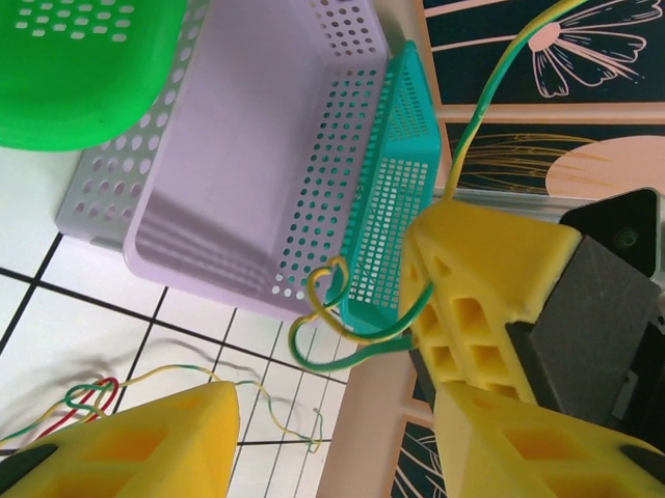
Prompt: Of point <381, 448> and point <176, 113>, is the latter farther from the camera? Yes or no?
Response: No.

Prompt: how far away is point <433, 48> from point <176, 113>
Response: 0.43m.

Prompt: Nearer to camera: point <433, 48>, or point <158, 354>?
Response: Point <158, 354>.

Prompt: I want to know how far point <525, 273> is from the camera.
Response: 0.10m.

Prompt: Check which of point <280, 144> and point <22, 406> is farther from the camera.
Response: Point <280, 144>.

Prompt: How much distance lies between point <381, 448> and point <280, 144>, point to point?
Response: 0.58m.

